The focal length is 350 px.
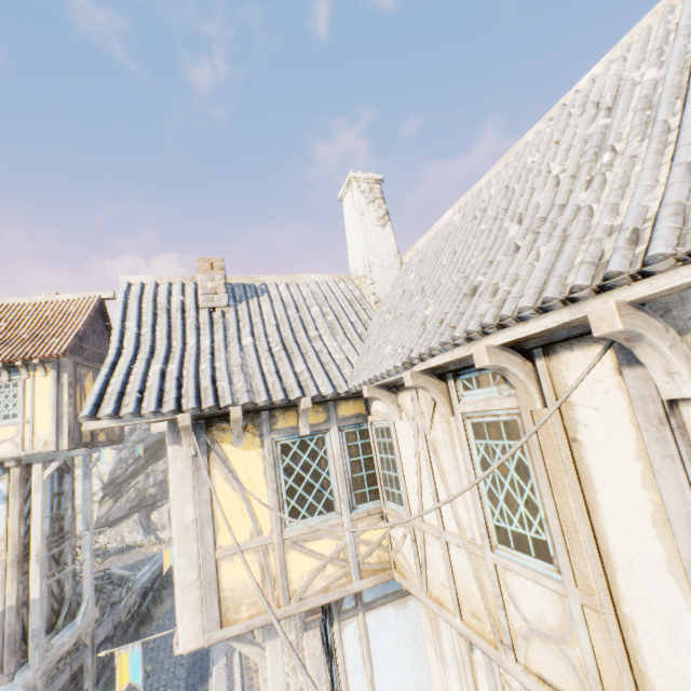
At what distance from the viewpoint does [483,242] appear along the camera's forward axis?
4.11 meters

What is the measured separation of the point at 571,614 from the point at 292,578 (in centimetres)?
368

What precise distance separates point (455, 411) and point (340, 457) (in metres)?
2.52

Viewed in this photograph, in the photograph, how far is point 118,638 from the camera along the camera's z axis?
49.2 feet

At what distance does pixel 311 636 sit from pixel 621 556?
16.3ft

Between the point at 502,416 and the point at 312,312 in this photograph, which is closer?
the point at 502,416

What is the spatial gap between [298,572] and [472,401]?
3706 millimetres

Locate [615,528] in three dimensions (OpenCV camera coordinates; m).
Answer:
(1.79, 1.21, 2.29)

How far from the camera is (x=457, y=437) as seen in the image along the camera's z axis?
12.3 ft

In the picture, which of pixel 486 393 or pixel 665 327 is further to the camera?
pixel 486 393

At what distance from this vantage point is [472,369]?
345 centimetres

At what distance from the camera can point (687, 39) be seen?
2.74 m

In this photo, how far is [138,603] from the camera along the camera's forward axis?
15.8 meters

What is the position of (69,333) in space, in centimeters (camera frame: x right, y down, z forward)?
(-956, -43, 1198)

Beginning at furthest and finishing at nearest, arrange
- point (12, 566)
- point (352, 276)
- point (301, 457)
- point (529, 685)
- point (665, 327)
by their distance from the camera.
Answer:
point (12, 566), point (352, 276), point (301, 457), point (529, 685), point (665, 327)

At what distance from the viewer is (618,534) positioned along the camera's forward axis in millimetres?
2283

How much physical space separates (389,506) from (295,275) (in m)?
5.45

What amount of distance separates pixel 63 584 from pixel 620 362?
18329 mm

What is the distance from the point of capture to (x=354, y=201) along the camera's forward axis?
8.40 m

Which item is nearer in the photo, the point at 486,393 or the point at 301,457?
the point at 486,393

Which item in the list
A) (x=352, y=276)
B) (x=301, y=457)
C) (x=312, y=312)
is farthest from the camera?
(x=352, y=276)

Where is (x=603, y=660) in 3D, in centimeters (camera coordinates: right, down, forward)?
(182, 223, 245)

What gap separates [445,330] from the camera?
3.38 metres
